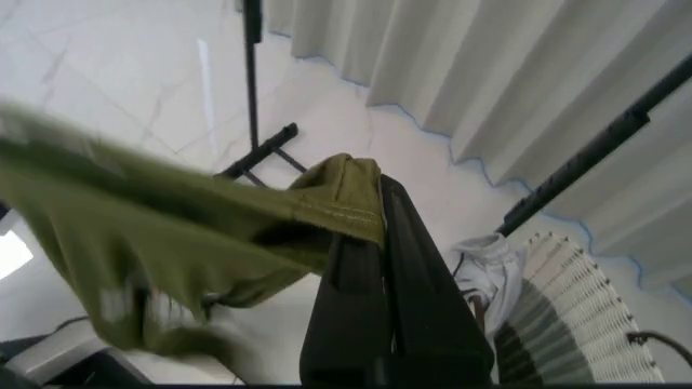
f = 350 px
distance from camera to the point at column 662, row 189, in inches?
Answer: Its depth is about 40.2 in.
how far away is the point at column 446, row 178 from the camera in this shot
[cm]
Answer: About 131.9 cm from the camera.
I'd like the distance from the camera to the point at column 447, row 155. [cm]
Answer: Estimated at 138.4 cm.
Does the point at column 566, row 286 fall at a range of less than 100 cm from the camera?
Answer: yes
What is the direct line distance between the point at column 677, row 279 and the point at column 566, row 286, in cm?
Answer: roughly 73.0 cm
